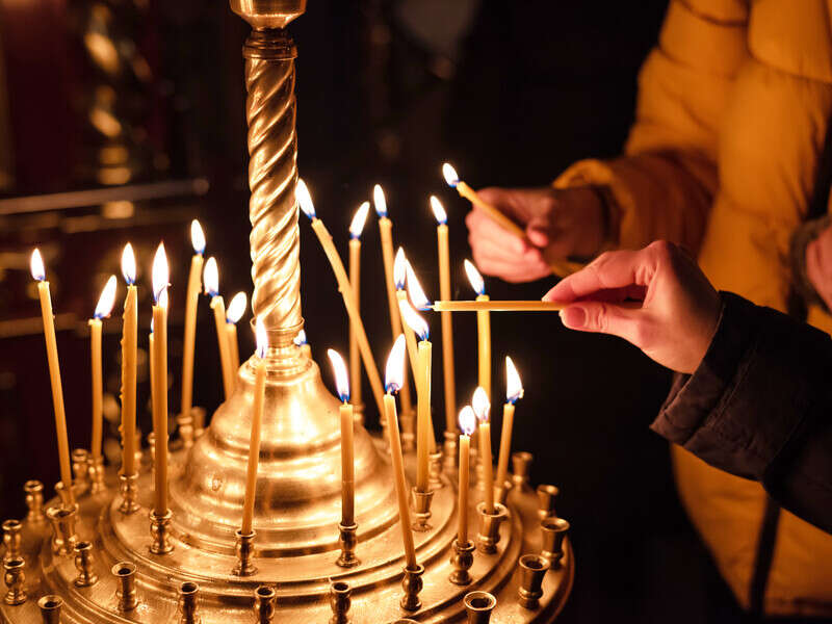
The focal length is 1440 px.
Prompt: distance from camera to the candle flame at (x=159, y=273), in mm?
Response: The candle flame at (x=159, y=273) sits about 851 mm away.

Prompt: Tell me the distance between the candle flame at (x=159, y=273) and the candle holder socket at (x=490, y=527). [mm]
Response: The distance is about 251 mm.

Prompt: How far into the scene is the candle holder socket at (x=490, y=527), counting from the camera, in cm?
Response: Looks like 87.6 cm.

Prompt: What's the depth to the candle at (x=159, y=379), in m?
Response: The depth is 0.834 m.

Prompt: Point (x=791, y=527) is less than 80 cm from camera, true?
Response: No.

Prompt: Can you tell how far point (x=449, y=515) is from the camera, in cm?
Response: It's about 90.8 cm away.

